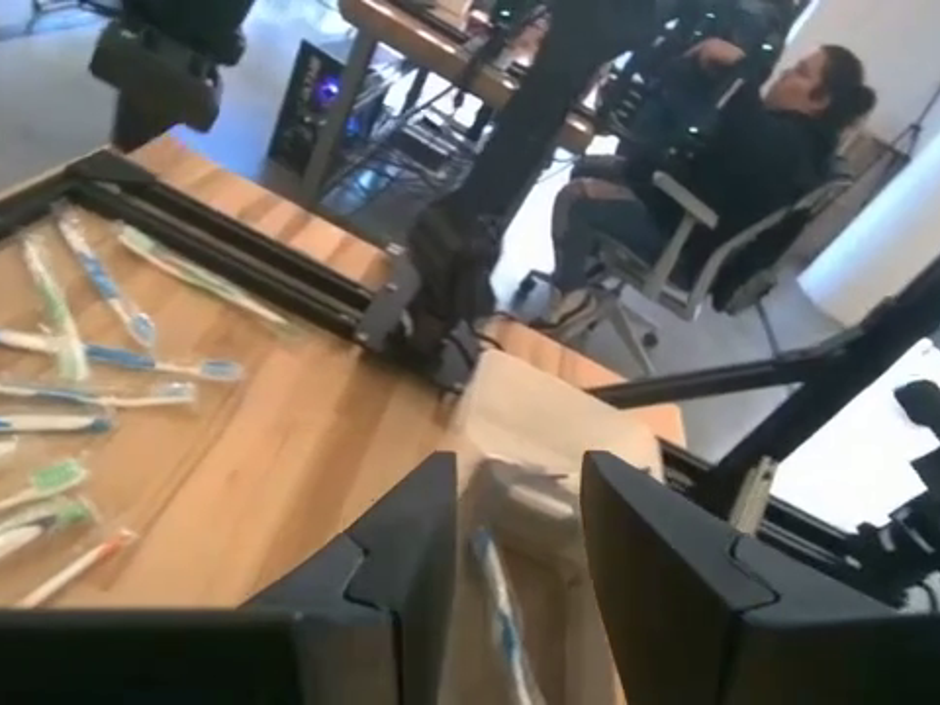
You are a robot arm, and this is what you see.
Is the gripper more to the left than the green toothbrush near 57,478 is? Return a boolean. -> false
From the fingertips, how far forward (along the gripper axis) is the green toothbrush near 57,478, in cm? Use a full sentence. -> For the fingertips to be even with the green toothbrush near 57,478, the arm must advance 26.0 centimetres.
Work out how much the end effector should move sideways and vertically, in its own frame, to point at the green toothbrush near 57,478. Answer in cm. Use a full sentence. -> The gripper should go 28.1 centimetres to the left and 15.7 centimetres down.
